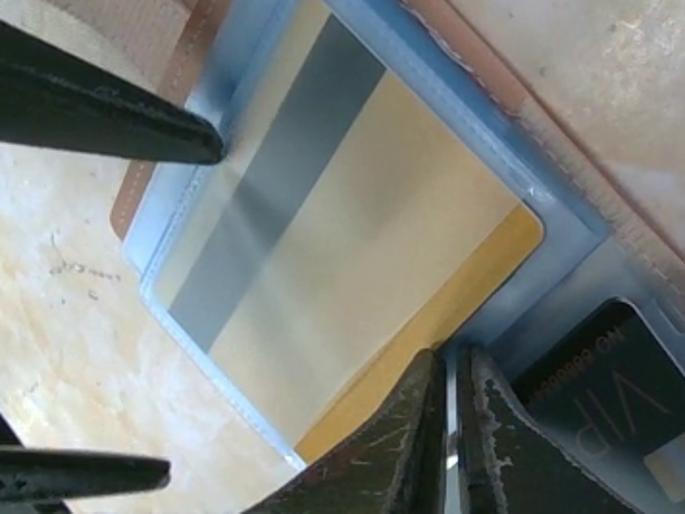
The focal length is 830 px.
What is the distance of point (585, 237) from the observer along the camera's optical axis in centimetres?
12.0

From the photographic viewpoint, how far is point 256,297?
16.7 centimetres

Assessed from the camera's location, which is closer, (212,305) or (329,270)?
(329,270)

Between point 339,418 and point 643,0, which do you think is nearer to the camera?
point 643,0

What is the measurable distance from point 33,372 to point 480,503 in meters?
0.220

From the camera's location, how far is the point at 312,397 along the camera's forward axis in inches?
6.60

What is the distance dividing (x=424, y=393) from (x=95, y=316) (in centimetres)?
14.1

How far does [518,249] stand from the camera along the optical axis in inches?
4.96

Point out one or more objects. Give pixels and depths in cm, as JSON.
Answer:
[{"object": "black credit card", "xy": [641, 445], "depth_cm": 12.4}]

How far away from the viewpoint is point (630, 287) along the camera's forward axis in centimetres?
12.0

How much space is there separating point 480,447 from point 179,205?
9.5 centimetres

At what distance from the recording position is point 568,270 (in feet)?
0.406

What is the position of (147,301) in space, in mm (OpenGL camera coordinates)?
(-42, -10, -190)

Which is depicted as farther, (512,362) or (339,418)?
(339,418)

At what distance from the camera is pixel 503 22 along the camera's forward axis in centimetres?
12.3

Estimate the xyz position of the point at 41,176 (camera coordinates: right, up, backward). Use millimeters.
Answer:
(-75, 21, -226)

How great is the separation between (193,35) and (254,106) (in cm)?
2.2

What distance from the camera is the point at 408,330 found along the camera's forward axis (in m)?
0.146
